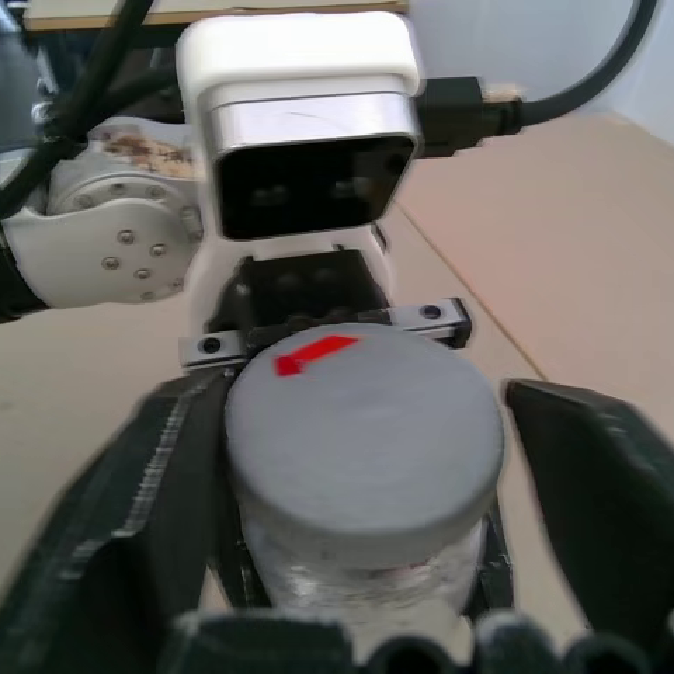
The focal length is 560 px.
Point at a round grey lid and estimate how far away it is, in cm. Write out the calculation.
Location: (368, 452)
Edge pixels: (229, 446), (503, 446)
Size in pixels = 503 - 229 = 274 px
True size ~ 4.5 cm
Distance = focal length * true size / size in pixels = 560 * 4.5 / 274 = 9.2 cm
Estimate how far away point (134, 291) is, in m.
0.207
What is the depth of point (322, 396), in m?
0.097
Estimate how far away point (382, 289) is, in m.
0.152
